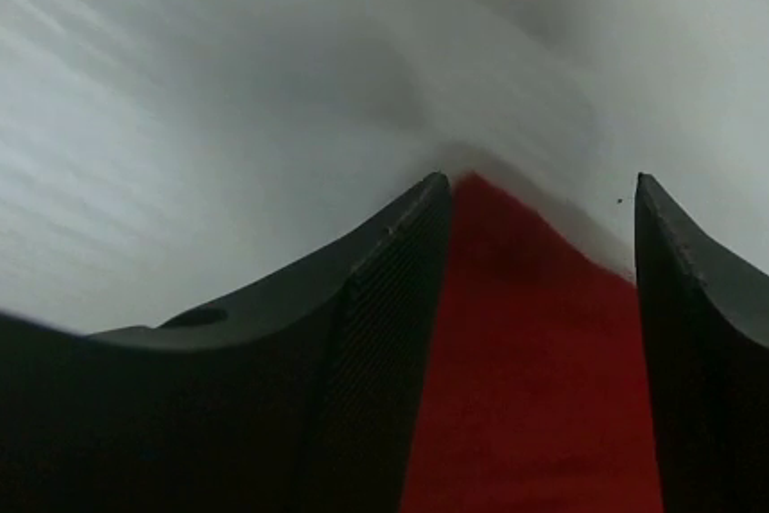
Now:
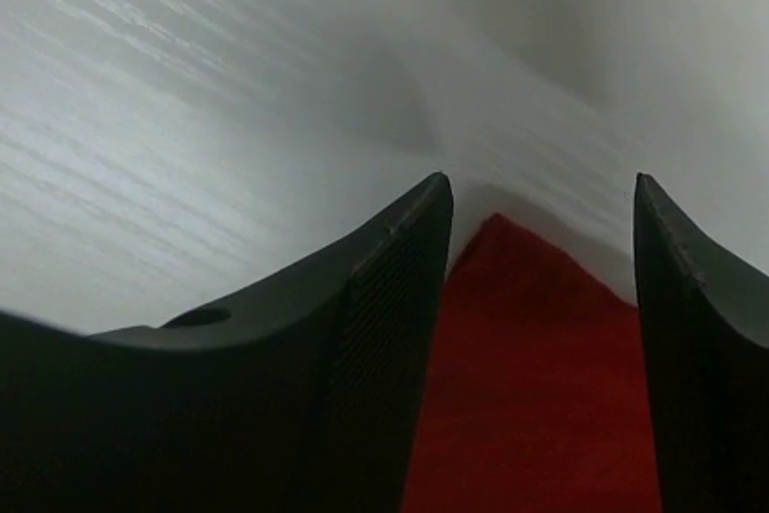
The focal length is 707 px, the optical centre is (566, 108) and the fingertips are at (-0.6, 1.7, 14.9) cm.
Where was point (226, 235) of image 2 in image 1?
[189, 216]
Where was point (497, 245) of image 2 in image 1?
[472, 203]
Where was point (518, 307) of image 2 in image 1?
[491, 267]
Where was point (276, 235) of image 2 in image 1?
[247, 219]
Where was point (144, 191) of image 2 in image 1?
[98, 169]
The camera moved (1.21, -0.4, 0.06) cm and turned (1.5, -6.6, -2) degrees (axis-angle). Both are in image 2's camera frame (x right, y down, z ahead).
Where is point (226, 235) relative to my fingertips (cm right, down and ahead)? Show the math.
Match in image 1: (189, 216)
Lens distortion: small
With the camera's turn undone = (189, 216) rotated by (-1.5, 6.6, 2) degrees = (283, 218)
Disparity in x = 283 - 226 = 57 px
Pixels from centre = 283 - 566 = -283 px
Depth = (focal length · move right - pixels from centre · move ahead) / disparity = (707 · 1.21 - (-283) · 0.06) / 57 = (855.47 - (-16.98)) / 57 = 872.45 / 57 = 15.3 cm
Right of the camera = (x - centre x) · depth / focal length = (226 - 566) · 15.3 / 707 = -7.4 cm
Down from the camera = (y - centre y) · depth / focal length = (235 - 108) · 15.3 / 707 = 2.7 cm
From the fingertips = (right, down, depth) - fingertips = (-7.4, 2.7, 15.3) - (-0.6, 1.7, 14.9) = (-6.8, 1.0, 0.4) cm
Would the fingertips close on that exact spot? no
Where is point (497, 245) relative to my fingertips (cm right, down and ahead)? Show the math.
Match in image 1: (472, 203)
Lens distortion: small
With the camera's turn undone = (472, 203) rotated by (-1.5, 6.6, 2) degrees = (550, 219)
Disparity in x = 550 - 497 = 53 px
Pixels from centre = 550 - 566 = -16 px
Depth = (focal length · move right - pixels from centre · move ahead) / disparity = (707 · 1.21 - (-16) · 0.06) / 53 = (855.47 - (-0.96)) / 53 = 856.43 / 53 = 16.2 cm
Right of the camera = (x - centre x) · depth / focal length = (497 - 566) · 16.2 / 707 = -1.6 cm
Down from the camera = (y - centre y) · depth / focal length = (245 - 108) · 16.2 / 707 = 3.1 cm
From the fingertips = (right, down, depth) - fingertips = (-1.6, 3.1, 16.2) - (-0.6, 1.7, 14.9) = (-1.0, 1.4, 1.3) cm
Would the fingertips close on that exact spot? no
